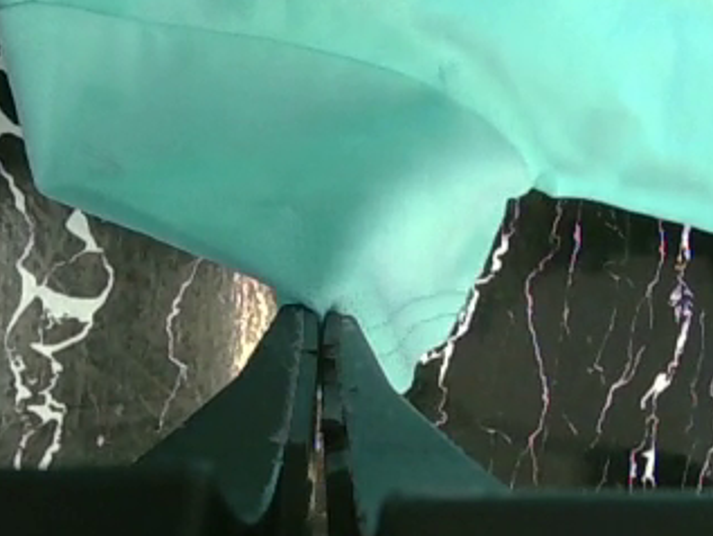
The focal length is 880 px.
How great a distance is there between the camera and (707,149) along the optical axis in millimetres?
376

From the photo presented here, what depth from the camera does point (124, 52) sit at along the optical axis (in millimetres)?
216

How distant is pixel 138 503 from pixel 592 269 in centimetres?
34.4

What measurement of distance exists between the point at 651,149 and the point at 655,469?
16.0 cm

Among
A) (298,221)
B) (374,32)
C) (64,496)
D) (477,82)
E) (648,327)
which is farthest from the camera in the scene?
(648,327)

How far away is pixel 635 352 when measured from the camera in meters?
0.392

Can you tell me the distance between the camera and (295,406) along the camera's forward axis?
10.0 cm

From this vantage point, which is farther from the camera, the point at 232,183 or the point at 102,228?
the point at 102,228

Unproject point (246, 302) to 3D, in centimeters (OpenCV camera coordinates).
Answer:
(-3.3, 1.0, 26.5)

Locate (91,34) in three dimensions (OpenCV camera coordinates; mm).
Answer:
(-65, -57, 211)

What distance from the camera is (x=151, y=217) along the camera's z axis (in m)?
0.205

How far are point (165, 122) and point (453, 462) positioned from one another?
0.154m

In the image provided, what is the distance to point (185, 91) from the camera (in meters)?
0.221

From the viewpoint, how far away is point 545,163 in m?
0.318

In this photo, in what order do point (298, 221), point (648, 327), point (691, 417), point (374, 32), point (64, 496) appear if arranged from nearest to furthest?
point (64, 496)
point (298, 221)
point (374, 32)
point (648, 327)
point (691, 417)

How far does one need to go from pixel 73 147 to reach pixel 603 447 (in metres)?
0.277

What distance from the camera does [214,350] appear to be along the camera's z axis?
0.858ft

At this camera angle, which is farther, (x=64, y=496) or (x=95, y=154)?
(x=95, y=154)

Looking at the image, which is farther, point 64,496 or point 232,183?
point 232,183

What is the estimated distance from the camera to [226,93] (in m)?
0.225

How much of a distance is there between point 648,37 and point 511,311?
120 mm

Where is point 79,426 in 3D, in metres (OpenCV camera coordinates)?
(-0.076, 0.043, 0.241)

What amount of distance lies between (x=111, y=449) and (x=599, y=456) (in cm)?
23.0
